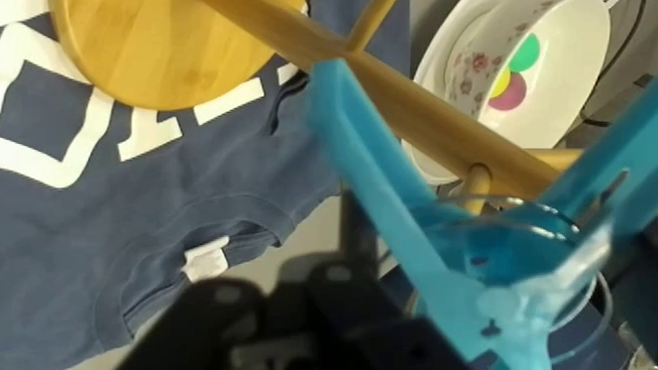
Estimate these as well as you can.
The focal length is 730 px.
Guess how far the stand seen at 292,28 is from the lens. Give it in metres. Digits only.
0.344
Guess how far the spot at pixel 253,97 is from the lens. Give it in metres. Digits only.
0.491
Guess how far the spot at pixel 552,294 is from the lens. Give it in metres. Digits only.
0.149
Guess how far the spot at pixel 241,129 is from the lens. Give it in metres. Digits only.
0.504
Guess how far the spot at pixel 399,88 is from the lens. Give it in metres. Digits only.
0.307
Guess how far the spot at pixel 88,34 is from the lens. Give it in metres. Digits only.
0.360
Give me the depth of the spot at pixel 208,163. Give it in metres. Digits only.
0.500
